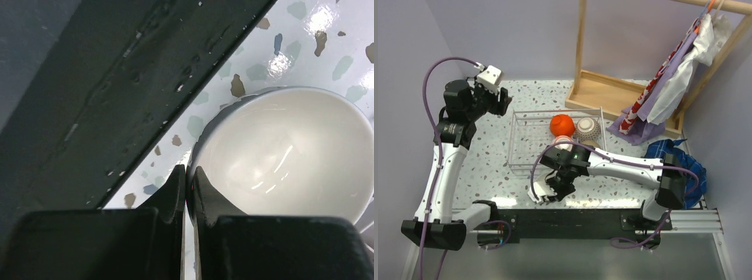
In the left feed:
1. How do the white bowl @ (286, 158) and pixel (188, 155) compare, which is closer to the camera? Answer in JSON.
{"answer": "white bowl @ (286, 158)"}
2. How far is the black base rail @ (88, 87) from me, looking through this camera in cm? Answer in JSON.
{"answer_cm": 19.4}
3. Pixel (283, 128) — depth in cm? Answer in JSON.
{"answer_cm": 15.5}
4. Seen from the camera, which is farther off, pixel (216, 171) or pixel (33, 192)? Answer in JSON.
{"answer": "pixel (33, 192)"}
